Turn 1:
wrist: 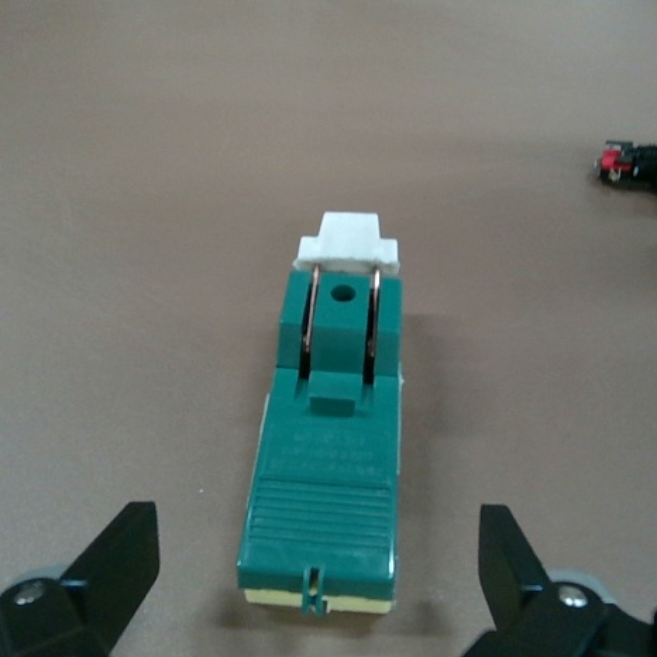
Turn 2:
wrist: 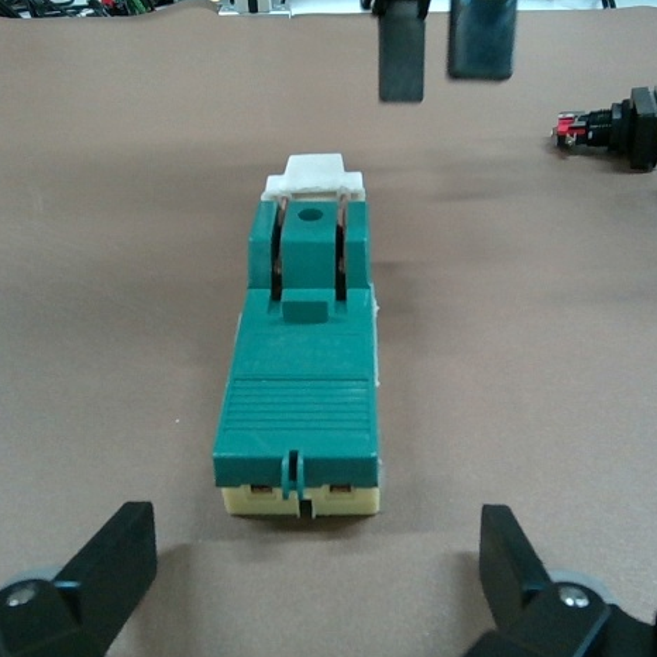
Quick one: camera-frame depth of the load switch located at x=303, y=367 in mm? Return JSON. {"estimate_mm": 161}
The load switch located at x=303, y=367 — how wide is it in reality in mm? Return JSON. {"estimate_mm": 44}
